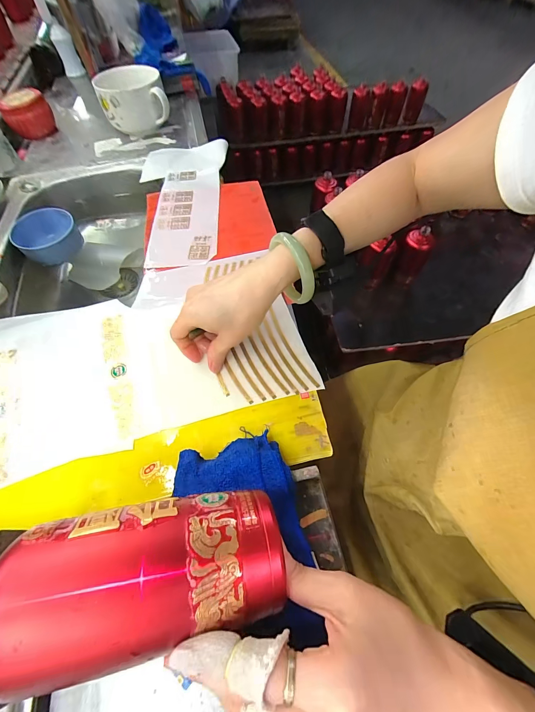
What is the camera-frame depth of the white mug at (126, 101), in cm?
68.8
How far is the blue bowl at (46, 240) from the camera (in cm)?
57.2
